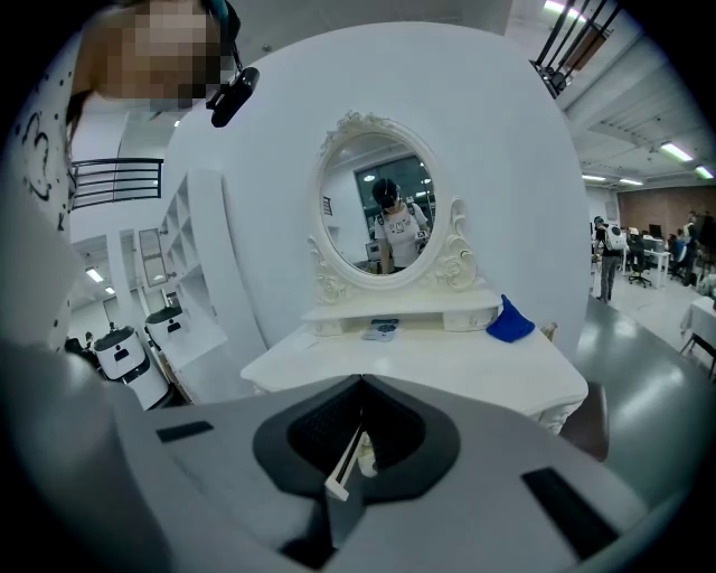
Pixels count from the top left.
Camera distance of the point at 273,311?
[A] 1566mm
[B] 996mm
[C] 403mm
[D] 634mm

B

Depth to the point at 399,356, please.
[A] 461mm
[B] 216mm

A

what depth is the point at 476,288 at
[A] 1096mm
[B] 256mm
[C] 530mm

C

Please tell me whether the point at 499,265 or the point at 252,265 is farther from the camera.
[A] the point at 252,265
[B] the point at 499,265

A

